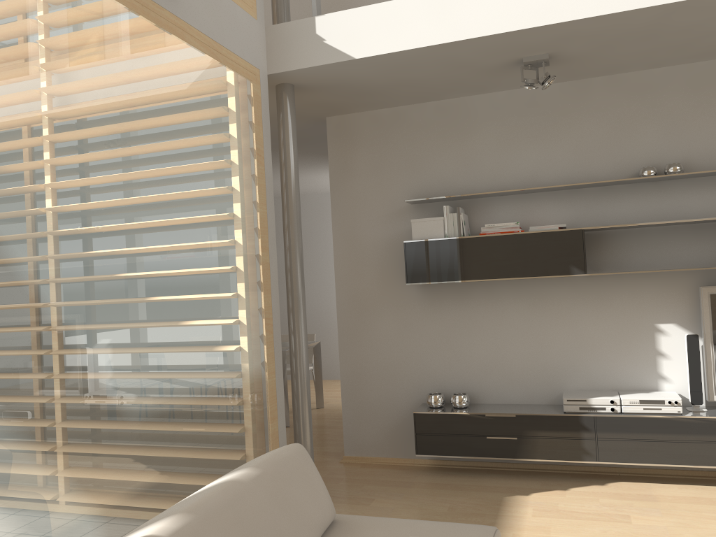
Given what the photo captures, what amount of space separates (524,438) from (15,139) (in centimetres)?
341

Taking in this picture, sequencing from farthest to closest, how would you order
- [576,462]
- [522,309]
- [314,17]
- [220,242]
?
[522,309] → [576,462] → [314,17] → [220,242]

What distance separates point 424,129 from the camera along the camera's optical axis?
463 centimetres

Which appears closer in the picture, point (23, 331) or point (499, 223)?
point (23, 331)

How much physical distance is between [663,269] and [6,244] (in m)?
3.80

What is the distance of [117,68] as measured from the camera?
254cm

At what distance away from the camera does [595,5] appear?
127 inches

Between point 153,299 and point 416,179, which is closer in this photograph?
point 153,299

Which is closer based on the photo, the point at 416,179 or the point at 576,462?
the point at 576,462

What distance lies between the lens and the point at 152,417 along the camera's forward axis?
8.57 ft

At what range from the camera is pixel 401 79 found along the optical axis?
4.06m

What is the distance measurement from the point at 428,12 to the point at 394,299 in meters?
2.07

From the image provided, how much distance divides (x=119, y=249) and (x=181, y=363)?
0.63m

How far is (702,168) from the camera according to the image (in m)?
4.03

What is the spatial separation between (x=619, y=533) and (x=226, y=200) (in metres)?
2.71

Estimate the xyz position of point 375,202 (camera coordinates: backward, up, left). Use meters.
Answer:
(-4.76, 0.51, -0.13)

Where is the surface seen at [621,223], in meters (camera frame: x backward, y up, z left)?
(-4.19, 0.30, -1.78)

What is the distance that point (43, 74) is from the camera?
85.3 inches

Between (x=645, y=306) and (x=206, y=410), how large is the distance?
2920 mm

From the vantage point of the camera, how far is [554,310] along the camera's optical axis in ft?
14.2

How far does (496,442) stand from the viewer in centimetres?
416

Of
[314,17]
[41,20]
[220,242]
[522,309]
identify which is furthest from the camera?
[522,309]

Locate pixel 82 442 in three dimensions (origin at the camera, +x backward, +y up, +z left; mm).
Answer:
(-2237, -629, 993)
